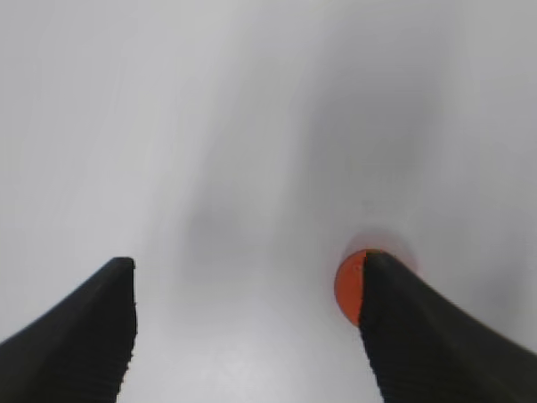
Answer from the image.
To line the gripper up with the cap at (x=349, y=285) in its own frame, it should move 1.5 inches right and 1.0 inches down.
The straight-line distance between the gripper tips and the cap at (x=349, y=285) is 2.3 inches.
